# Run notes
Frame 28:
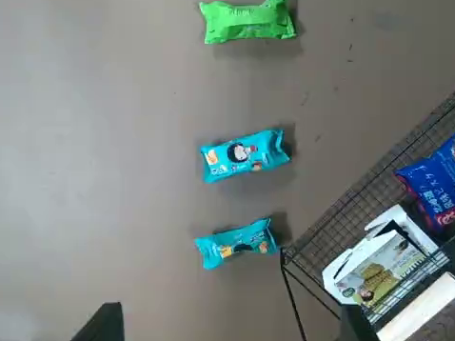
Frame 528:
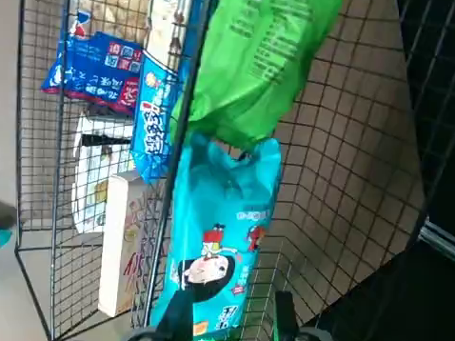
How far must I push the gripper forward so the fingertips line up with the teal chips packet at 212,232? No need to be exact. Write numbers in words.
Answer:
Twenty-six millimetres.
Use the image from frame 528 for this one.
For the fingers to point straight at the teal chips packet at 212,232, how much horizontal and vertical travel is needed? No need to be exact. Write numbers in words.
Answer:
Left twelve millimetres / up twenty-five millimetres.
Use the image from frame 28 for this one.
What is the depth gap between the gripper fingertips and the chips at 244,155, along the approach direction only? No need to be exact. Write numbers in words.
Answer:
Three hundred seventy-five millimetres.
